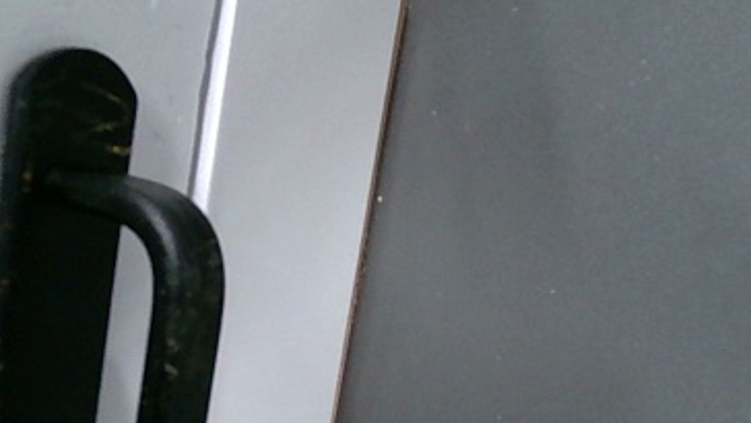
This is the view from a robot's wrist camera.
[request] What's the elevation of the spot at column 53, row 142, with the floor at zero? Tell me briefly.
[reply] It's 6.4 inches up.
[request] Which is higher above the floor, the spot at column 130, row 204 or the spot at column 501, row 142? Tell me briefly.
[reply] The spot at column 130, row 204 is higher.
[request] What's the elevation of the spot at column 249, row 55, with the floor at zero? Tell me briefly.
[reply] It's 4.1 inches up.
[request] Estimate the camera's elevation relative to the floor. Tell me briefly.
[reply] It's 10.8 inches up.
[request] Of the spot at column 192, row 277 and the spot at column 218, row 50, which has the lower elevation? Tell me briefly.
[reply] It's the spot at column 218, row 50.
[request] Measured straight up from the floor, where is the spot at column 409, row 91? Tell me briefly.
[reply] It's 0.0 inches up.
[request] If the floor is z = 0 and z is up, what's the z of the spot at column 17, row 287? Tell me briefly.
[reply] It's 6.6 inches up.
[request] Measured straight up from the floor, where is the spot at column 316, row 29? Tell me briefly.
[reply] It's 2.8 inches up.
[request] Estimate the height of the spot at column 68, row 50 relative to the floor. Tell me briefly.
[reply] It's 6.4 inches up.
